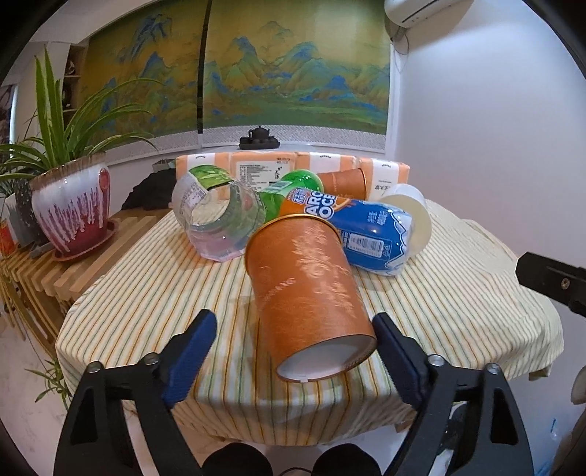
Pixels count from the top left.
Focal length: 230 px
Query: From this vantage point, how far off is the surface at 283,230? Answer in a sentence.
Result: Measured from the camera, the surface at 283,230 is 0.13 m away.
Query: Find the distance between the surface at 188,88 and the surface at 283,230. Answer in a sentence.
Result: The estimated distance from the surface at 283,230 to the surface at 188,88 is 1.88 m.
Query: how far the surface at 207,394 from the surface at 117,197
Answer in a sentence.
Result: The 3D distance between the surface at 207,394 and the surface at 117,197 comes to 2.37 m.
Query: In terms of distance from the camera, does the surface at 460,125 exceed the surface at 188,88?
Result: no
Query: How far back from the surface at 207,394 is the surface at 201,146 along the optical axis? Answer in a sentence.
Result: The front-to-back separation from the surface at 207,394 back to the surface at 201,146 is 1.45 m.
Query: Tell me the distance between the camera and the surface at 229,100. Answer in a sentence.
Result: Relative to the camera, the surface at 229,100 sits at a depth of 1.39 m.
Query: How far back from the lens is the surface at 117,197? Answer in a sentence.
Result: Relative to the camera, the surface at 117,197 sits at a depth of 1.67 m.
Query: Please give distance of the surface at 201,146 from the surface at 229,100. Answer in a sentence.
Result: The distance from the surface at 201,146 to the surface at 229,100 is 0.43 m.
